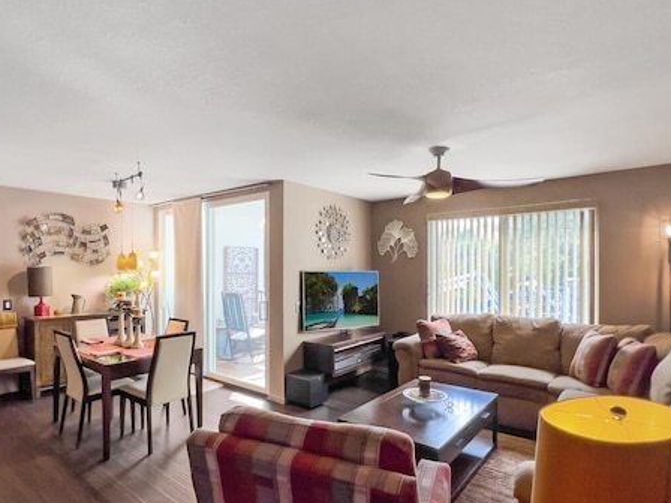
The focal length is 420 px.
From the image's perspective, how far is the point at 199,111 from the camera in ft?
8.69

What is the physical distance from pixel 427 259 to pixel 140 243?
402 cm

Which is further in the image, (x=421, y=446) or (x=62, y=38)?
(x=421, y=446)

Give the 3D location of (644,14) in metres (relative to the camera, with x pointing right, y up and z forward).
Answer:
(1.19, 0.90, 1.85)

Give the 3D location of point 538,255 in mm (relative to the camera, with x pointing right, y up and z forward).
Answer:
(2239, -78, 4938)

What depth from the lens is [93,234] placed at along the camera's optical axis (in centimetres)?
525

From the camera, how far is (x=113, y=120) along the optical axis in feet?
9.02

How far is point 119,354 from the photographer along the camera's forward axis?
334cm

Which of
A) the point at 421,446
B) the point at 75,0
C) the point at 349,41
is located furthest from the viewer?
the point at 421,446

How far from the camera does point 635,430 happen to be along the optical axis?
1.11 metres

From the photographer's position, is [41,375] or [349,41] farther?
[41,375]

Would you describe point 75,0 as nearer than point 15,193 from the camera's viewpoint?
Yes

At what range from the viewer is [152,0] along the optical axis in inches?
63.3

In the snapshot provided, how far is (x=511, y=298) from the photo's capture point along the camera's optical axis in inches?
198

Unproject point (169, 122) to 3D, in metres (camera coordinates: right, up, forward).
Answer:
(-1.12, 0.85, 2.81)

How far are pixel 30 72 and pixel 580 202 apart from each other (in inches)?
192

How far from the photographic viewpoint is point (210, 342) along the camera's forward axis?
5.28 meters

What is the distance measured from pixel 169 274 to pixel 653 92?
5.42 m

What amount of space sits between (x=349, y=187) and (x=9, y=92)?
3.53 m

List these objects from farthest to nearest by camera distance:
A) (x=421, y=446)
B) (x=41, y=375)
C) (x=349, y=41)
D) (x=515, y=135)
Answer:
1. (x=41, y=375)
2. (x=515, y=135)
3. (x=421, y=446)
4. (x=349, y=41)

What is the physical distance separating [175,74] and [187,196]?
11.5 feet

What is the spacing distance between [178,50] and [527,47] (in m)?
1.57

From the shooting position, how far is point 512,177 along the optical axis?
15.3ft
